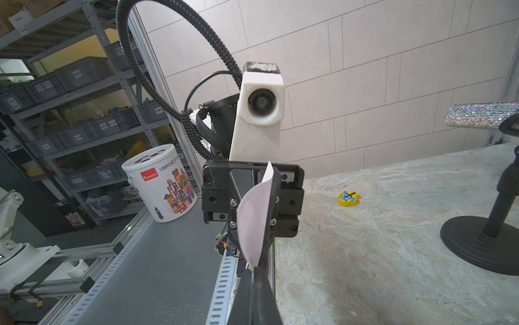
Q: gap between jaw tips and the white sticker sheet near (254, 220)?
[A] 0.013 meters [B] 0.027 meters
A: [B] 0.027 meters
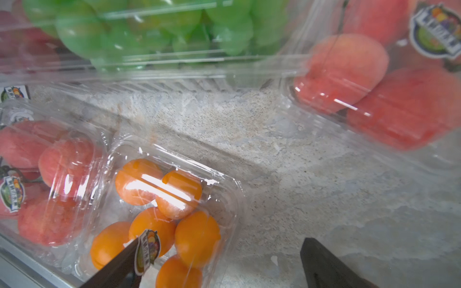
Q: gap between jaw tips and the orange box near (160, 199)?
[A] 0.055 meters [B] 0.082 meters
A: [A] 0.055 meters
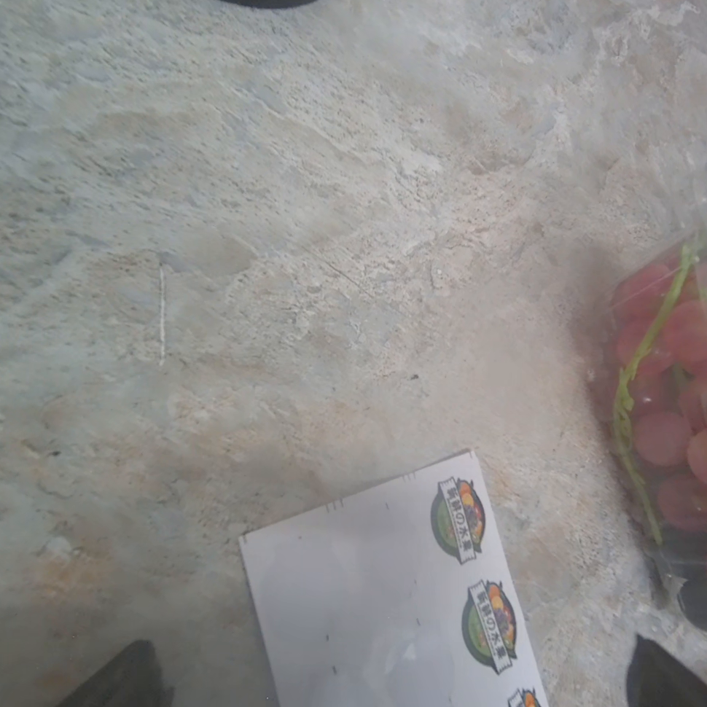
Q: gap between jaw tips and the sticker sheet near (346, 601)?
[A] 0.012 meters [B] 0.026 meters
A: [B] 0.026 meters
